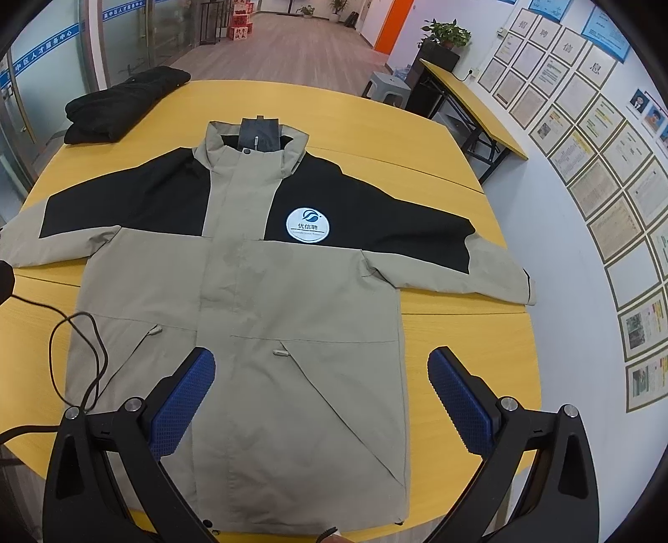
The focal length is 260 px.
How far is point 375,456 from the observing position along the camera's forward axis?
309 mm

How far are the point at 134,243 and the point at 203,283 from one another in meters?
0.158

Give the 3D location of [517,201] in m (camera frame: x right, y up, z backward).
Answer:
(1.240, 0.477, -1.220)

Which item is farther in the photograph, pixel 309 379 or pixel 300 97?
pixel 300 97

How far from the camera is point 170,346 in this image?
1.021 ft

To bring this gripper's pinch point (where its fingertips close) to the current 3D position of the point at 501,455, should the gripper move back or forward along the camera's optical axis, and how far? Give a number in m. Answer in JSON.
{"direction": "back", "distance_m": 0.086}

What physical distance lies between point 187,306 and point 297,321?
166mm

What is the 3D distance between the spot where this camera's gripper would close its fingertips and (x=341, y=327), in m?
0.260

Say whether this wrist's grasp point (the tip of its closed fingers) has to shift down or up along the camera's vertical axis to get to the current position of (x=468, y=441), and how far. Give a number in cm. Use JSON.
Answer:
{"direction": "down", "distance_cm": 2.2}

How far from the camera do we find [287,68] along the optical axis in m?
2.219

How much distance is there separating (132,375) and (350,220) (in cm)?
45.2

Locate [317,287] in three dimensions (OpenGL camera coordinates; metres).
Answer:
(-0.006, -0.017, -0.401)

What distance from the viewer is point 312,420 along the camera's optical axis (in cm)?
31.6

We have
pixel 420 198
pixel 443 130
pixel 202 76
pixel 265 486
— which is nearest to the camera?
pixel 265 486

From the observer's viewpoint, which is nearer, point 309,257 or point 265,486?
point 265,486

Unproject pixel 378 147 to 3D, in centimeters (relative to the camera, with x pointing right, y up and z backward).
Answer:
(15.2, 34.6, -61.4)

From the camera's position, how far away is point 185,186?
42.3 cm

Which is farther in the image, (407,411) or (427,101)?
(427,101)

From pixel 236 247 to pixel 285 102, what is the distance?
51.9cm

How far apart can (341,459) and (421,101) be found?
2704 mm

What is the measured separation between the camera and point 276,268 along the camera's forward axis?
1.306ft

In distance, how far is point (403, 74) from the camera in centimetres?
210.4

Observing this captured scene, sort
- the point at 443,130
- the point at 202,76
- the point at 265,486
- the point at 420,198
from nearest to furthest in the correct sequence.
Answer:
the point at 265,486
the point at 420,198
the point at 443,130
the point at 202,76

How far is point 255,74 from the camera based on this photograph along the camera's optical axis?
2029mm

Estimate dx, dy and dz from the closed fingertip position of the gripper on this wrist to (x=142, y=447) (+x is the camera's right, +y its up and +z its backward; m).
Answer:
(-0.051, -0.011, 0.082)

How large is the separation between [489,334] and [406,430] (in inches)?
10.99

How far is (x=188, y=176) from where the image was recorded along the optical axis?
432mm
